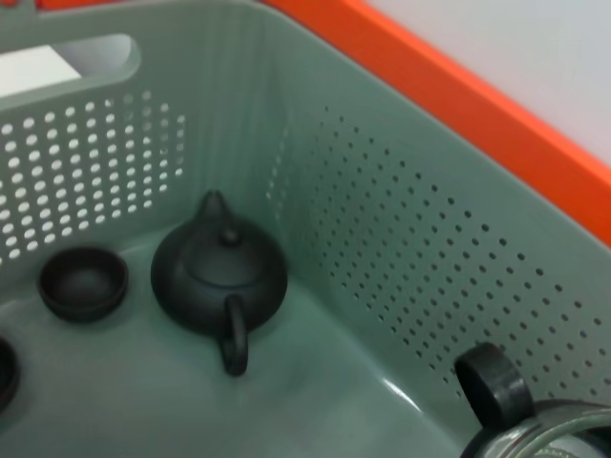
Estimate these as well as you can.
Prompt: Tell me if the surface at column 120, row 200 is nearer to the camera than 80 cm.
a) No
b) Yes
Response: b

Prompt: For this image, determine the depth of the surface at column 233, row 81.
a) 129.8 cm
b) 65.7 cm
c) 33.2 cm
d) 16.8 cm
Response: c

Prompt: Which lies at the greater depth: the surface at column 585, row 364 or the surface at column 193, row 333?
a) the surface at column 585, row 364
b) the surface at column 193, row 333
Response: b

